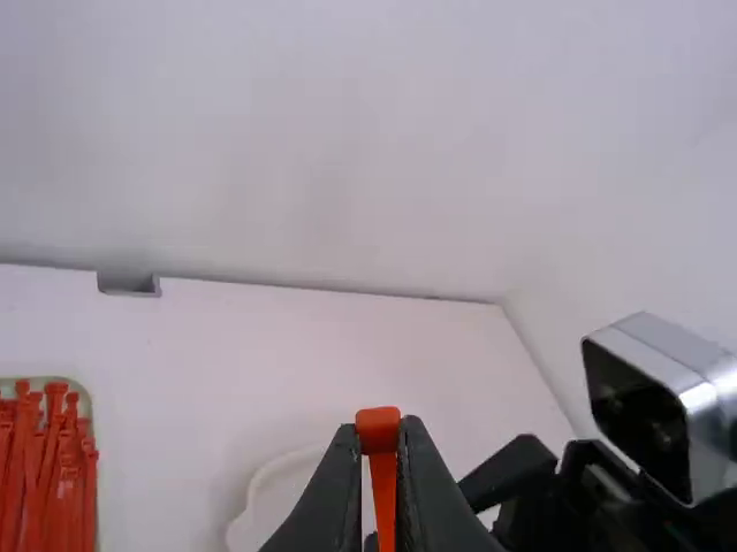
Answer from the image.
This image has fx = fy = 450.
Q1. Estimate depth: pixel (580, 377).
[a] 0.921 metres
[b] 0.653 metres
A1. [a] 0.921 metres

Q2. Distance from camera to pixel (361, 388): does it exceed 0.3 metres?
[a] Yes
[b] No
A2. [a] Yes

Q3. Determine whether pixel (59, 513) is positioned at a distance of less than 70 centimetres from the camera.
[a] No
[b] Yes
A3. [b] Yes

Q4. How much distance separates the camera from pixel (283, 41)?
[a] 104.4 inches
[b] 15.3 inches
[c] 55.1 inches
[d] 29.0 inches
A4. [b] 15.3 inches

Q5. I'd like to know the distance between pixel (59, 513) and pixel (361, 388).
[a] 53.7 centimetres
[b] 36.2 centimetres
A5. [b] 36.2 centimetres

